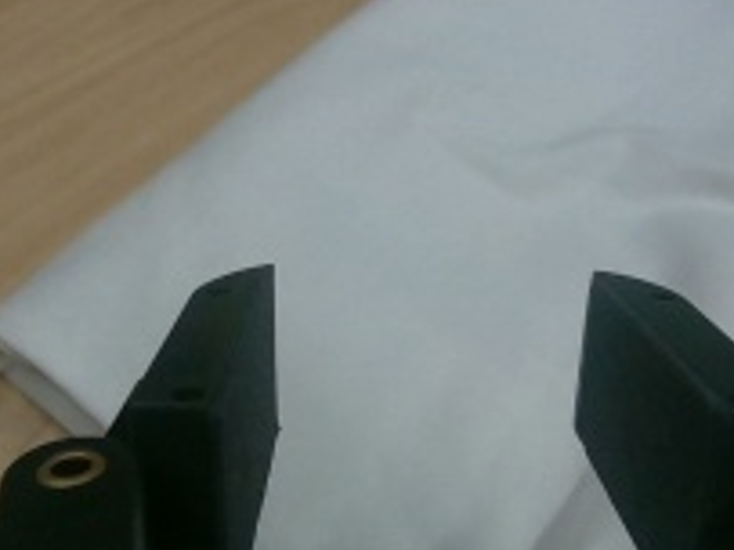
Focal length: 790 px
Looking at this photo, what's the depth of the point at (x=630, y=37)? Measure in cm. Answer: Roughly 27.2 cm.
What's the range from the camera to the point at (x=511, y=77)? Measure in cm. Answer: About 25.4 cm from the camera.
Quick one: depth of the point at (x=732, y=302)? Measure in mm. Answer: I'd say 204 mm.
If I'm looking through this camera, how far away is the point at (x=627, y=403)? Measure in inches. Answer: It's 3.5 in away.
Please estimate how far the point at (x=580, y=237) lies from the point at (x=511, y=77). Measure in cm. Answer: 6.6 cm
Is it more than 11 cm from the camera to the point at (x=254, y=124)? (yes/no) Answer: Yes
